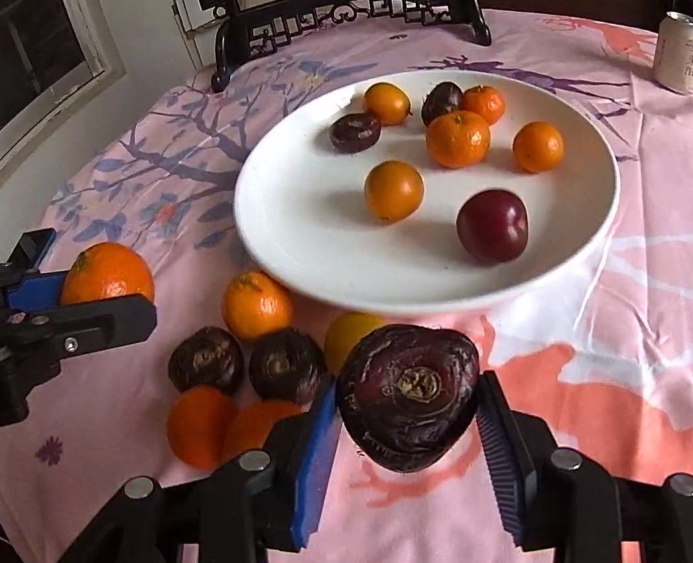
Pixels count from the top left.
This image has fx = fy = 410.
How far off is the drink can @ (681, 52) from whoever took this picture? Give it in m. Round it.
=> 0.27 metres
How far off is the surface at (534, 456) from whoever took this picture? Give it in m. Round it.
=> 0.08 metres
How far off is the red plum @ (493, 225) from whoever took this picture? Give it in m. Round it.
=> 0.19 metres
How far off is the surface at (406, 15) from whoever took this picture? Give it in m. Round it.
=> 0.50 metres
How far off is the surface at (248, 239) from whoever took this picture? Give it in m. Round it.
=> 0.23 metres
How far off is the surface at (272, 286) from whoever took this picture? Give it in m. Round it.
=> 0.21 metres
